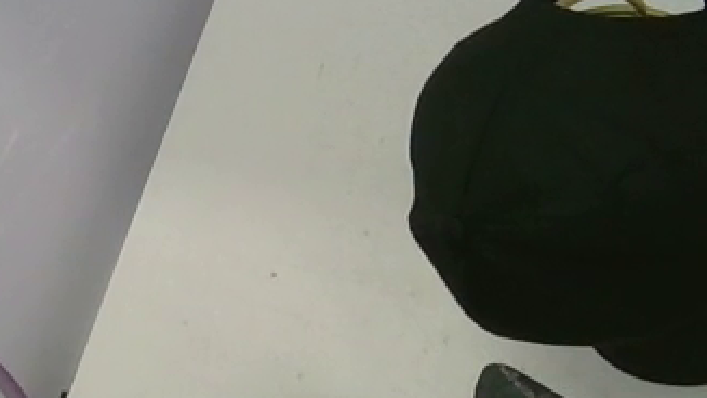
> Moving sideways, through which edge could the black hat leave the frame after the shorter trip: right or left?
right
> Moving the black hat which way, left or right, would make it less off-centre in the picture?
left
